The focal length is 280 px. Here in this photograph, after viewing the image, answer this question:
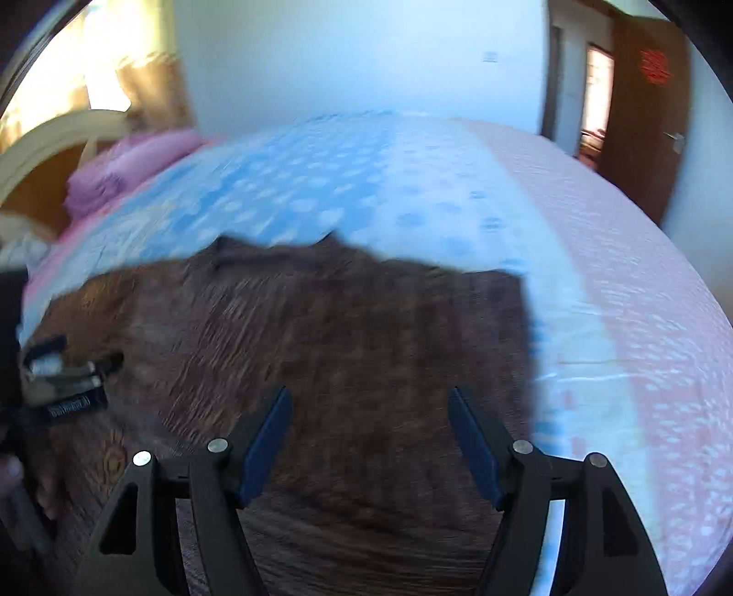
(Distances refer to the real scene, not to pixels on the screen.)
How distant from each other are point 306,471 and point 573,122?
4.438 meters

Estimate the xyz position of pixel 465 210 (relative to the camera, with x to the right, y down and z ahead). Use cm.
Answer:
(11.4, -12.4, 30.4)

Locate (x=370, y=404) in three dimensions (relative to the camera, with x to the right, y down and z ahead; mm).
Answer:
(1, 49, 150)

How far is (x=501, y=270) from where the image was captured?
230mm

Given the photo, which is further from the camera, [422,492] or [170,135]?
[170,135]

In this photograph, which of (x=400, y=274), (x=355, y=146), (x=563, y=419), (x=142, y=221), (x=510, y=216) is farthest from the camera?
(x=355, y=146)

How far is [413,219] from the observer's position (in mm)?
289

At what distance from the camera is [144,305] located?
224 mm

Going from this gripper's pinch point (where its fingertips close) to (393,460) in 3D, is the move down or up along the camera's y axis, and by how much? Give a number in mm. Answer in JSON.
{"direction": "down", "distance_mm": 37}

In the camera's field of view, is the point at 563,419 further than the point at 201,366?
No

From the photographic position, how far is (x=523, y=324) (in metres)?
0.176

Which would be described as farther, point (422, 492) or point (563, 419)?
point (563, 419)

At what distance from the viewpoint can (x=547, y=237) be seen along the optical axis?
0.269 m

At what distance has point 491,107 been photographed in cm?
143.4

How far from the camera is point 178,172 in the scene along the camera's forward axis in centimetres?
61.5

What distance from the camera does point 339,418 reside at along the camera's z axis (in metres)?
0.145

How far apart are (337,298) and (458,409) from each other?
0.126 metres

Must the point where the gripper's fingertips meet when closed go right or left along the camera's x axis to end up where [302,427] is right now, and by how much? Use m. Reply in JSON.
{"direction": "left", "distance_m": 0.037}

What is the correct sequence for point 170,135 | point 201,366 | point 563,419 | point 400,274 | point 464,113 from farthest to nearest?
1. point 464,113
2. point 170,135
3. point 400,274
4. point 201,366
5. point 563,419

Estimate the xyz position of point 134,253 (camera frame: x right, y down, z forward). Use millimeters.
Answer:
(-362, -96, 315)

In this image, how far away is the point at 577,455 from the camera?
0.119 meters

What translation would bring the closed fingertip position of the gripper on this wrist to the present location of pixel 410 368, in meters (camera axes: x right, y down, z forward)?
(0.023, -0.005, 0.034)

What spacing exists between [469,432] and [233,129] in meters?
2.457

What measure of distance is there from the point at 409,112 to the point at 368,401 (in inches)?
48.11

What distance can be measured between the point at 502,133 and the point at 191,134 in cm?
128.5

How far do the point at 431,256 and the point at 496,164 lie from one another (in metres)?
0.359

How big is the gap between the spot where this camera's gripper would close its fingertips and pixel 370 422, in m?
0.025
